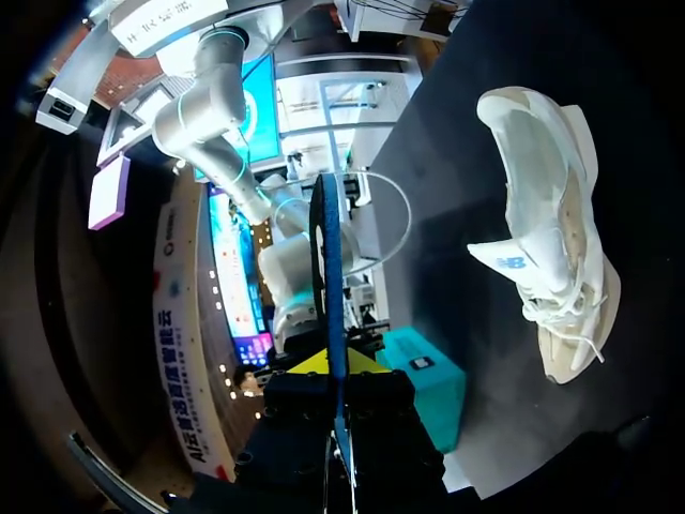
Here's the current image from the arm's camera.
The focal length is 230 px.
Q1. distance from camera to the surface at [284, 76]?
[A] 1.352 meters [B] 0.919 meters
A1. A

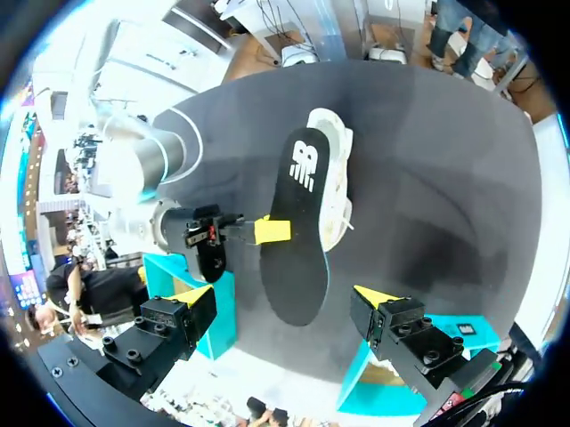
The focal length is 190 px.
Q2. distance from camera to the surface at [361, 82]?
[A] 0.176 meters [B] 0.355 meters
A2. B

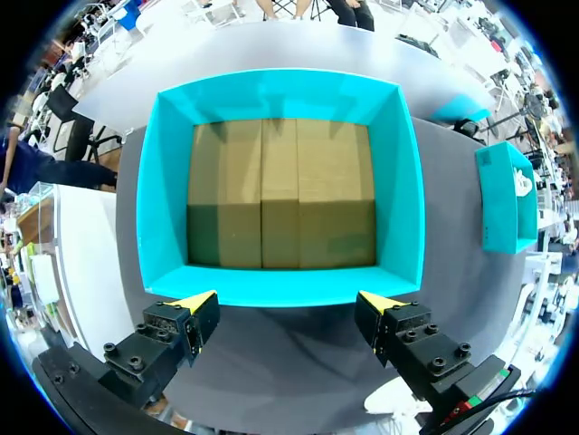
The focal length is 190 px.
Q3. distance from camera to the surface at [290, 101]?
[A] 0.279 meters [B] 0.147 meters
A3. A

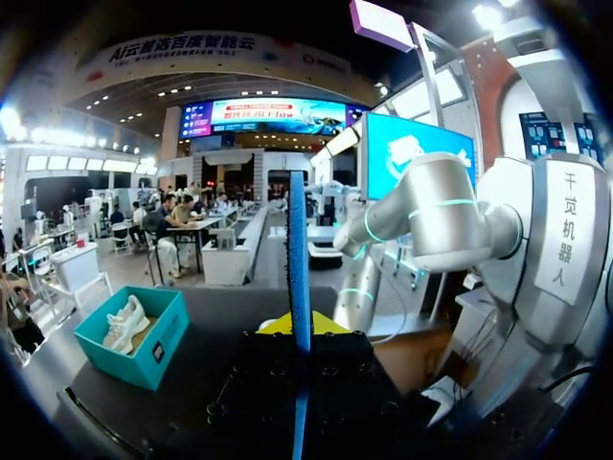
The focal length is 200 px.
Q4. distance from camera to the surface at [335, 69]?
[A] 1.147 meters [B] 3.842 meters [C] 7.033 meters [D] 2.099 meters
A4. B

